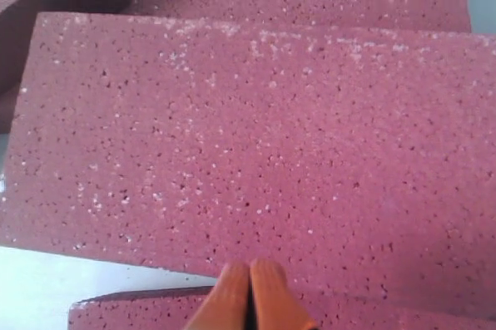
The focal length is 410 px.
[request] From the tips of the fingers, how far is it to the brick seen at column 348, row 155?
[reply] 8.1 centimetres
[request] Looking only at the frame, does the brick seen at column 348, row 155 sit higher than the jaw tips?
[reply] yes
